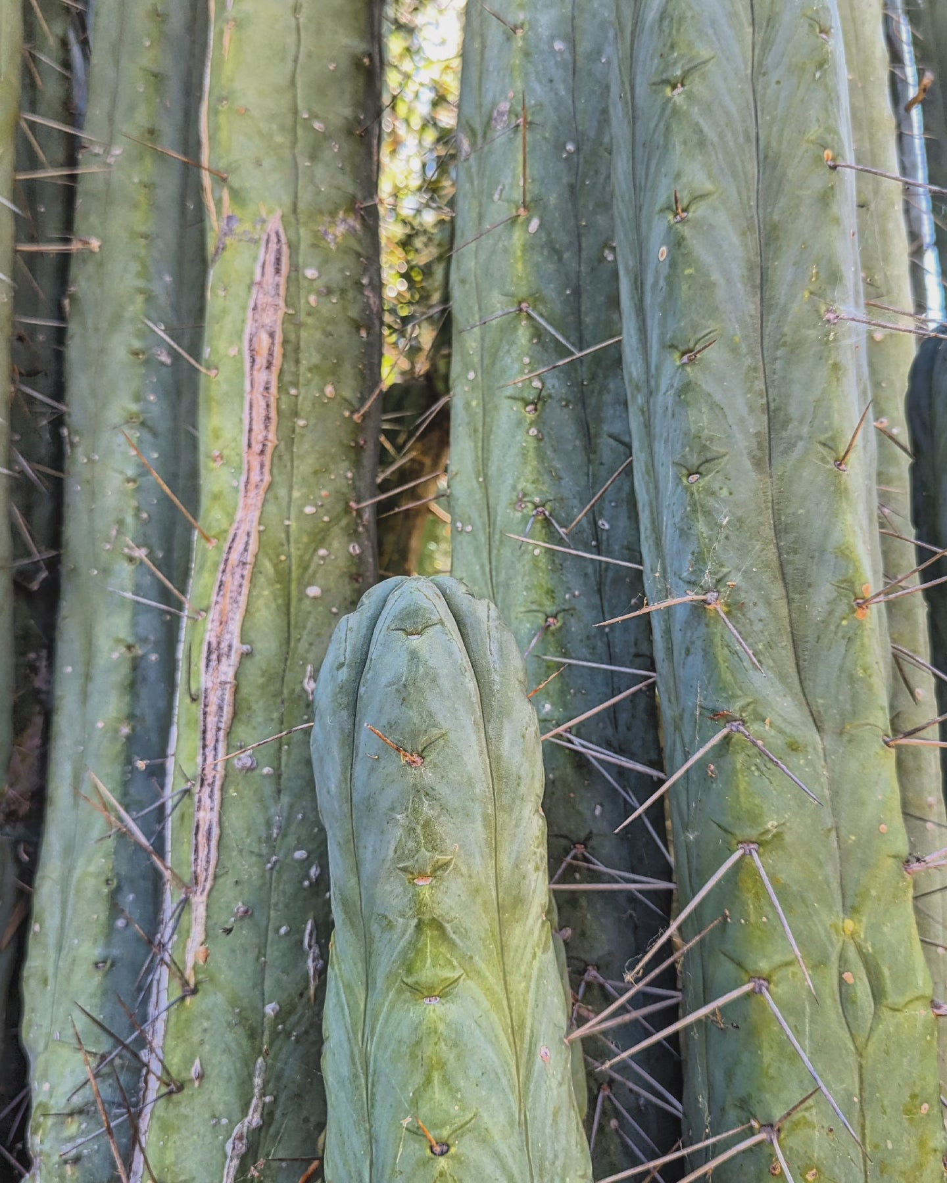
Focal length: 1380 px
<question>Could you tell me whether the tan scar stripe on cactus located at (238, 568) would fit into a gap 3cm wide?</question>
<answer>Yes.</answer>
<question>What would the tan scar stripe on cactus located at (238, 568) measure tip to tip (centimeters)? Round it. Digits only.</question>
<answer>32</answer>
